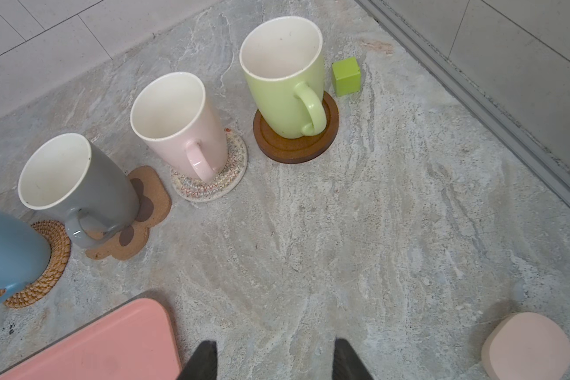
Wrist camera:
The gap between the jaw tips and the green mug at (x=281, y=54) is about 29.8 centimetres.
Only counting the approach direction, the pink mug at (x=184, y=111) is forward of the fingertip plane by 27.7 centimetres.
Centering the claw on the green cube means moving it 9.0 centimetres to the right and 4.5 centimetres up.
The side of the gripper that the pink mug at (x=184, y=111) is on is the left.
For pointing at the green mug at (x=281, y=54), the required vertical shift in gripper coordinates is up.
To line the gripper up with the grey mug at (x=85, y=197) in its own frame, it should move 18.1 centimetres to the left and 5.0 centimetres down.
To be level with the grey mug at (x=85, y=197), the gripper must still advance 18.8 centimetres.
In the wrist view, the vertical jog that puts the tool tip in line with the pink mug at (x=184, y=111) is 0.7 centimetres up.
